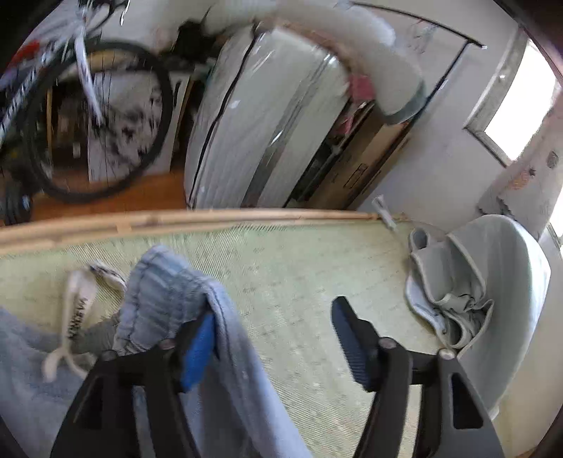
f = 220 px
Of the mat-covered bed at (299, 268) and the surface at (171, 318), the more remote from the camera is the mat-covered bed at (299, 268).
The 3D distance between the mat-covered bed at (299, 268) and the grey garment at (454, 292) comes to 46.8cm.
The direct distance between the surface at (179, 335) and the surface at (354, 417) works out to 26.1cm.
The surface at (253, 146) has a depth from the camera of 54.6cm.
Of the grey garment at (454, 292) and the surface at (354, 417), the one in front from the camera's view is the surface at (354, 417).
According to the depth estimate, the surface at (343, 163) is 80.5cm from the camera.
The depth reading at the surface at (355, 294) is 35.3cm.
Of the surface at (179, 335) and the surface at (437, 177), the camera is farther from the surface at (437, 177).
